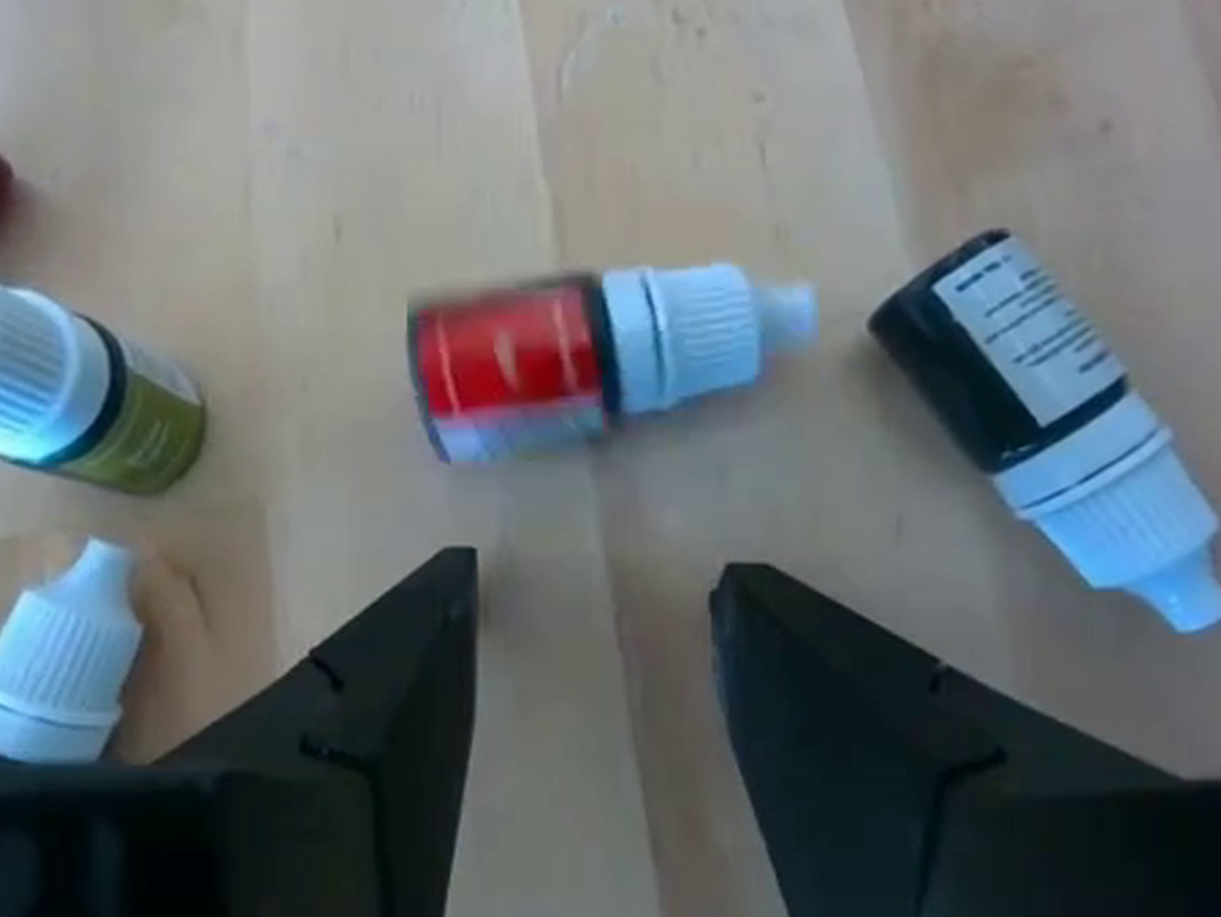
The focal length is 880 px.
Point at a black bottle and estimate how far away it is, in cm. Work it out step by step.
Location: (1037, 408)
Endpoints: (934, 266), (1214, 625)
Apparent size = sqrt((1214 - 934)^2 + (625 - 266)^2) = 455 px
True size ≈ 5.2 cm
Depth = focal length * true size / apparent size = 880 * 5.2 / 455 = 10.1 cm
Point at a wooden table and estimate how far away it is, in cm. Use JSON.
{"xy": [326, 104], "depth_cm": 13.7}
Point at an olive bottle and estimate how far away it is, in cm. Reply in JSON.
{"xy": [28, 386], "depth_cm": 9.0}
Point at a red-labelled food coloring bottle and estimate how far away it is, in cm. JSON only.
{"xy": [582, 362], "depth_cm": 10.3}
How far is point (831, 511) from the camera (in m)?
0.12
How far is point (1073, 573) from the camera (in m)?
0.11
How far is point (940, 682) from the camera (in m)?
0.07
